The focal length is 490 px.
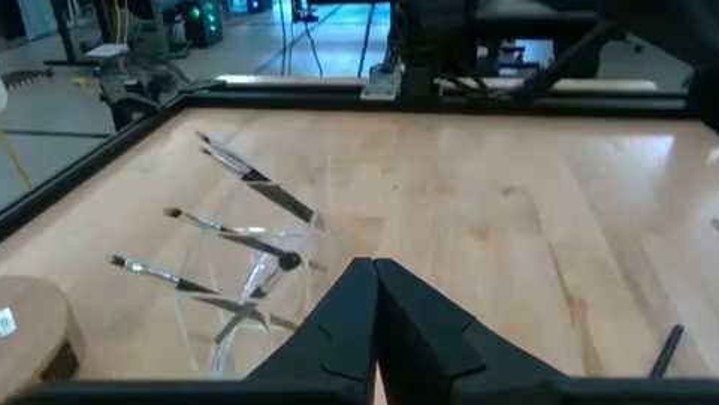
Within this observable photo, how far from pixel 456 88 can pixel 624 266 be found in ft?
1.31

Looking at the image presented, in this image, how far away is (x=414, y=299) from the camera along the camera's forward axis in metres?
0.08

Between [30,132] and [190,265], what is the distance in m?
3.19

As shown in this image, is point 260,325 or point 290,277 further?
point 290,277

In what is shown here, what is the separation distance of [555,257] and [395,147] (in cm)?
25.2

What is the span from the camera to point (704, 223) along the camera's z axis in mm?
442

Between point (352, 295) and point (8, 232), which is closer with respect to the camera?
point (352, 295)

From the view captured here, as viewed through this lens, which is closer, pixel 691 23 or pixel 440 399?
pixel 440 399

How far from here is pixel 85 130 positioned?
288.0 centimetres

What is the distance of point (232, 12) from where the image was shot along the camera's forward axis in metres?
4.98

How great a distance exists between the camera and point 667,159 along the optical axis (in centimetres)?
55.6

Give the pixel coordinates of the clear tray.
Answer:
[238,296]

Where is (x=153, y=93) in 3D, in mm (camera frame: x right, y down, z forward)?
(-1116, -590, 2521)

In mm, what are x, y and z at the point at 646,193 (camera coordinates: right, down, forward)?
(278, -9, 491)

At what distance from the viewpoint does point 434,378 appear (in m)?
0.07

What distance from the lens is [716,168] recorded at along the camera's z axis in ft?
1.76

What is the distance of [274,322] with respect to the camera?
339 mm

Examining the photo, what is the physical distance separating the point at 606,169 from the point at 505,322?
0.920 feet
